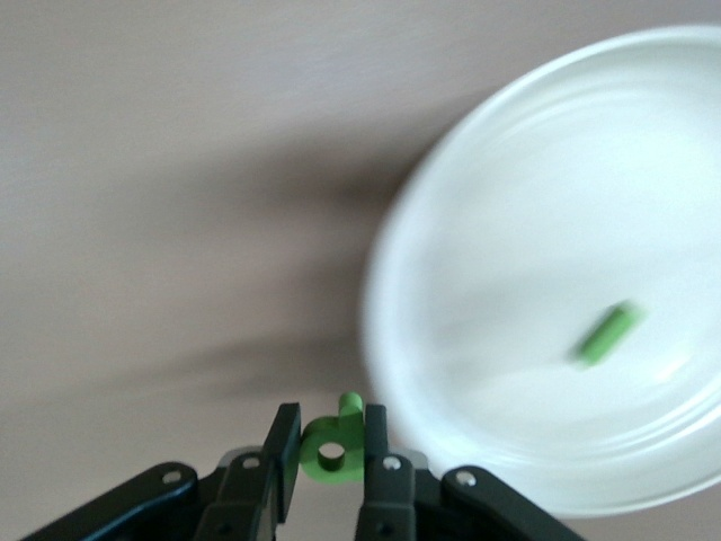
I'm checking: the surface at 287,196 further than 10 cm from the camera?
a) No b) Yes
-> b
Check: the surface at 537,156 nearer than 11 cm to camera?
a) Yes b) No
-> b
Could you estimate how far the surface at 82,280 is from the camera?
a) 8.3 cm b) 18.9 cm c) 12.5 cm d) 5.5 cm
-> b
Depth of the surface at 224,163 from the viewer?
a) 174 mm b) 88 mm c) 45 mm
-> a
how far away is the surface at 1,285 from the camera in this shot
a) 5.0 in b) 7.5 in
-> b
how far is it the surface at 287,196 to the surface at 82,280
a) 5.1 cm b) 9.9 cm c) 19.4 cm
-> b
